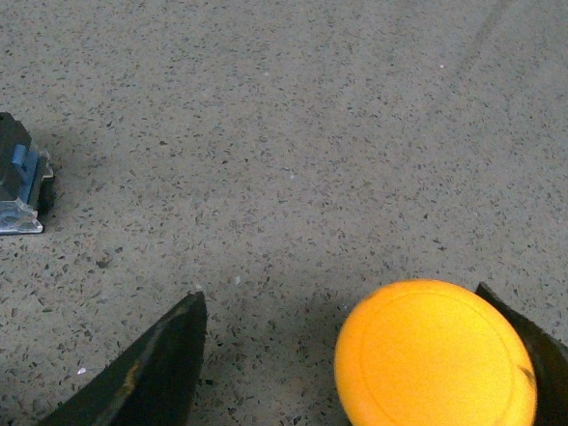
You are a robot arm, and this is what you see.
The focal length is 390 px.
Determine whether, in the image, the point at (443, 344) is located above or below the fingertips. Below.
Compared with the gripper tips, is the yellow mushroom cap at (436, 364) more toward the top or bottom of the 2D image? Bottom.
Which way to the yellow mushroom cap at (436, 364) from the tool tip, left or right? Right.
